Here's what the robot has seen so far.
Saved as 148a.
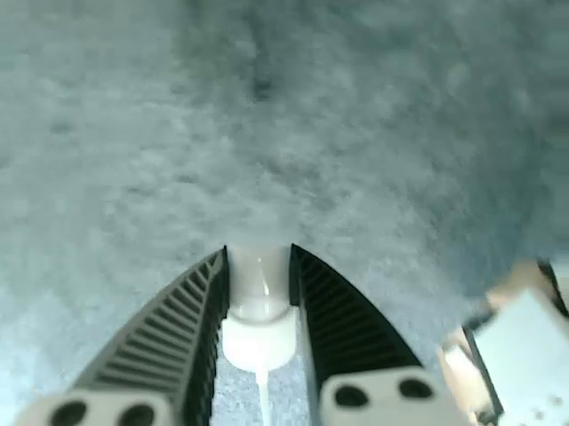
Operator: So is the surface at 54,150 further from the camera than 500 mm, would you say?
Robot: no
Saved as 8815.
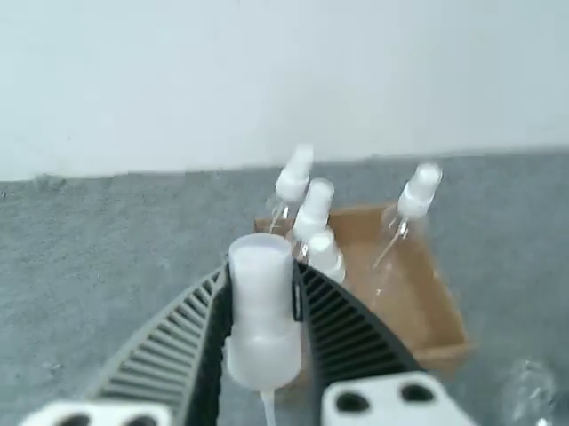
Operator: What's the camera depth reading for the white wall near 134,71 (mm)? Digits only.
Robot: 445
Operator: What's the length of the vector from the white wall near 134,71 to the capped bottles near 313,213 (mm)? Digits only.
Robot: 288
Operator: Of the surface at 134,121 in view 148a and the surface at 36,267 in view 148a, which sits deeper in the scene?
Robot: surface at 36,267 in view 148a
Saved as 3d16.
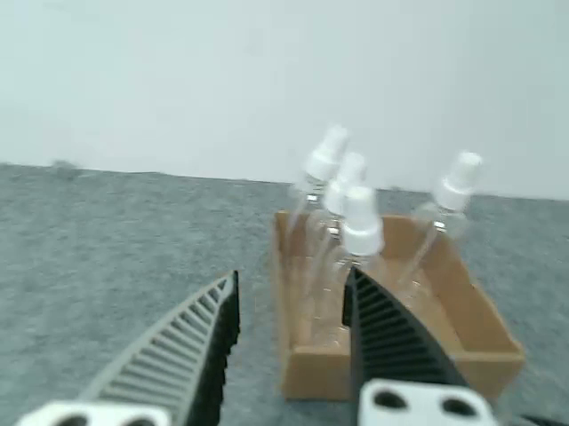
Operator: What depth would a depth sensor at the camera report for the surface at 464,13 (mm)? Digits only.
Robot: 422
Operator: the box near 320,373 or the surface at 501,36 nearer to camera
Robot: box near 320,373
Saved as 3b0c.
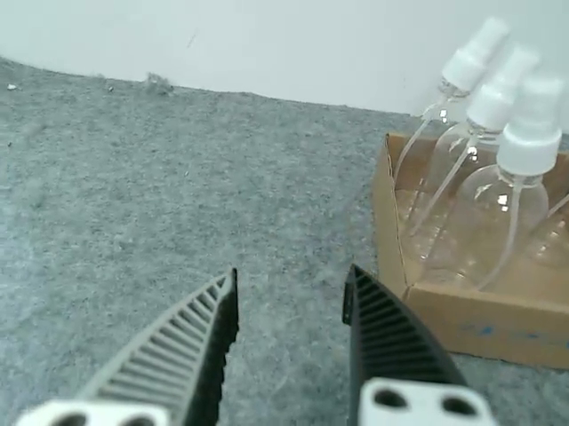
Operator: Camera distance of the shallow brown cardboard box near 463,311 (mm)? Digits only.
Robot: 213
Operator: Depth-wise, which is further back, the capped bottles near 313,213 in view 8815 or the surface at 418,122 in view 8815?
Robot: surface at 418,122 in view 8815
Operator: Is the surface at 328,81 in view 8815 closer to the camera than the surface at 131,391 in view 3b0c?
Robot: no
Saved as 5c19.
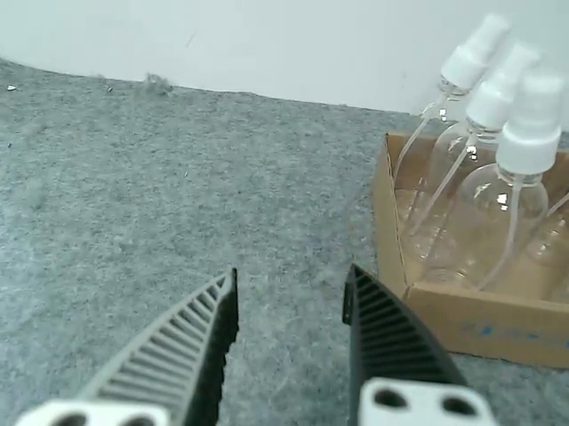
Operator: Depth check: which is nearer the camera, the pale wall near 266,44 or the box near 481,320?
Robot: box
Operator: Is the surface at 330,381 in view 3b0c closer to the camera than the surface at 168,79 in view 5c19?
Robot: yes
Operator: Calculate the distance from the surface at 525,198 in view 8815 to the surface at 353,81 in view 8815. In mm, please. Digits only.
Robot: 264
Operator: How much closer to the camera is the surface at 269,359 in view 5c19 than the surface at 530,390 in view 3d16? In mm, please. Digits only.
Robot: 70
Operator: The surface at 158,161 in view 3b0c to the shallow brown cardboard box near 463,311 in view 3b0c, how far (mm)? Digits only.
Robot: 291
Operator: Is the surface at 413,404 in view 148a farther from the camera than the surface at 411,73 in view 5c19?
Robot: no
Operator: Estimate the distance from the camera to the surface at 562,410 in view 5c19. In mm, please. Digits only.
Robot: 213
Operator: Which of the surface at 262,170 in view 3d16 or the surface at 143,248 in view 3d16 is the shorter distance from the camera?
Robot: surface at 143,248 in view 3d16
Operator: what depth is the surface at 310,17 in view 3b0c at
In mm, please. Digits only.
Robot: 422
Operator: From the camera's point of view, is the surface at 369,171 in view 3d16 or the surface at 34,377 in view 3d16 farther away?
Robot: surface at 369,171 in view 3d16
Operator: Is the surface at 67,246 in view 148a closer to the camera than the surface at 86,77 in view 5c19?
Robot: yes
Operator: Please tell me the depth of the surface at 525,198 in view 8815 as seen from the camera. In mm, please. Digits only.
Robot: 508
